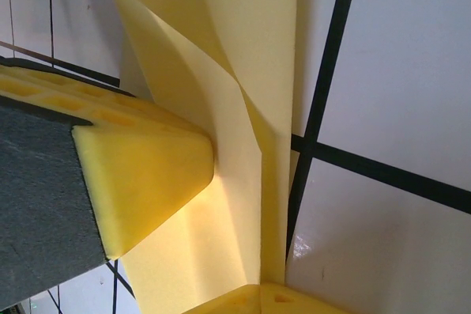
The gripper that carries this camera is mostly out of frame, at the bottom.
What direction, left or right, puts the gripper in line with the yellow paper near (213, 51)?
I'm going with left.
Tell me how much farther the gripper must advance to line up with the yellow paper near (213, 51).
The yellow paper near (213, 51): 31 mm.
